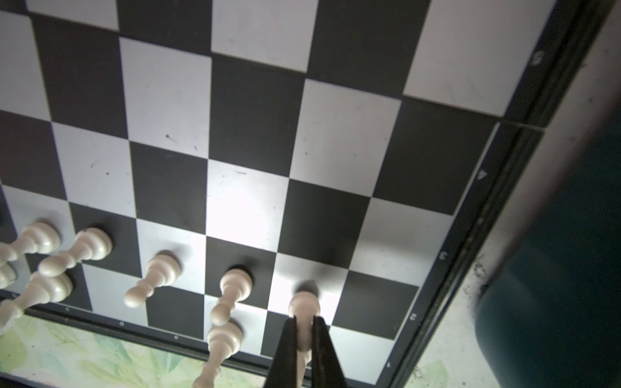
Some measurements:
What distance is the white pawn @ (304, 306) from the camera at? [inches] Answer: 4.1 inches
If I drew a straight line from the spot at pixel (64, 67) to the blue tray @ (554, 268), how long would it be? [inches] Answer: 8.3 inches
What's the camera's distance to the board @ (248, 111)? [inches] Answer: 3.4 inches
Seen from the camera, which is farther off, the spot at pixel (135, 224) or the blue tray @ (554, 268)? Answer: The spot at pixel (135, 224)
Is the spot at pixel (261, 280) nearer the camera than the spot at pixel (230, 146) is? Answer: No
